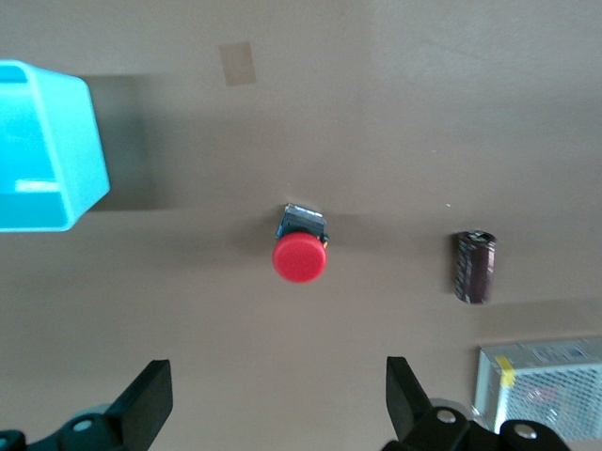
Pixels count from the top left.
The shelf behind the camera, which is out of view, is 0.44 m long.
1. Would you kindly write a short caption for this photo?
A robot gripper hovers above a plain surface with a red push button, a dark cylinder, a blue container and a perforated metal box.
2. Compute the distance from the fingertips to the red button seen at (301, 256).
101 mm
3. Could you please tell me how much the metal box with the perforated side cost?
Can't tell from the photo.
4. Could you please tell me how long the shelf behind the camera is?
The shelf behind the camera is 0.44 m long.
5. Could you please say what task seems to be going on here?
Possibly reaching for or pressing a button.
